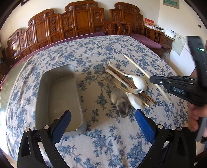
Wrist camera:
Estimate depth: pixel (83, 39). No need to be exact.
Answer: 55 cm
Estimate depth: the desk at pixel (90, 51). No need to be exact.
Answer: 39 cm
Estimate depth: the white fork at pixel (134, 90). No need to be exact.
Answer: 24 cm
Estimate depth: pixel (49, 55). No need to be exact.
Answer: 41 cm
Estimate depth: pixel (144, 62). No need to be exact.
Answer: 34 cm
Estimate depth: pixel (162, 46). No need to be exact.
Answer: 106 cm
